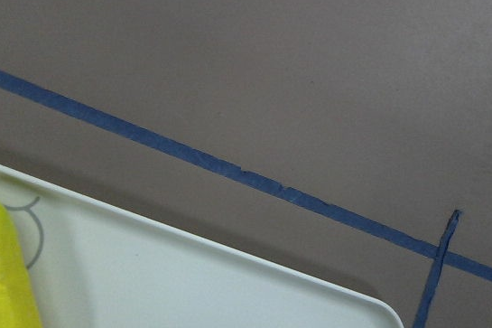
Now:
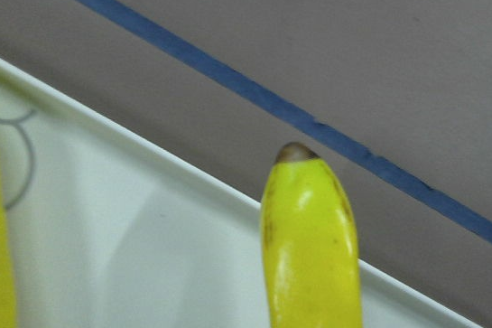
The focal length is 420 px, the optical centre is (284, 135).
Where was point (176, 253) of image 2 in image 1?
[154, 278]
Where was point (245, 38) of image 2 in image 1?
[182, 117]
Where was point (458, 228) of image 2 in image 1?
[348, 228]
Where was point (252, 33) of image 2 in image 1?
[187, 113]
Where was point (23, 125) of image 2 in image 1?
[32, 209]
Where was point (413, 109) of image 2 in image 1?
[309, 150]
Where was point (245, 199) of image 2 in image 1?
[196, 236]
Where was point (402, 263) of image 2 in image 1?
[311, 258]
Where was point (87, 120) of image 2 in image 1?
[77, 199]
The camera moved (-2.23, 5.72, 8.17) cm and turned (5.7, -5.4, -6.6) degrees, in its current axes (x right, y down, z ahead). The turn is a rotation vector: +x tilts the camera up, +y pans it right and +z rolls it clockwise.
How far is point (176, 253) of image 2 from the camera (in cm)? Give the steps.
In image 1: (154, 278)
Lens distortion: small
Corrected for the turn = (154, 278) rotated by (-5.7, 5.4, 6.6) degrees = (174, 308)
Shift in y = 308 − 253 = 55 px
Pixels from centre = 308 − 135 = 173 px
Depth = (focal length × move down − pixels from centre × move ahead) ÷ shift = (420 × 5.72 − 173 × 8.17) ÷ 55 = (2402.4 − 1413.41) ÷ 55 = 988.99 ÷ 55 = 18.0 cm
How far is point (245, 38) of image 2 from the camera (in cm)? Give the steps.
In image 1: (182, 117)
Lens distortion: small
Corrected for the turn = (182, 117) rotated by (-5.7, 5.4, 6.6) degrees = (223, 150)
Shift in y = 150 − 38 = 112 px
Pixels from centre = 150 − 135 = 15 px
Depth = (focal length × move down − pixels from centre × move ahead) ÷ shift = (420 × 5.72 − 15 × 8.17) ÷ 112 = (2402.4 − 122.55) ÷ 112 = 2279.85 ÷ 112 = 20.4 cm
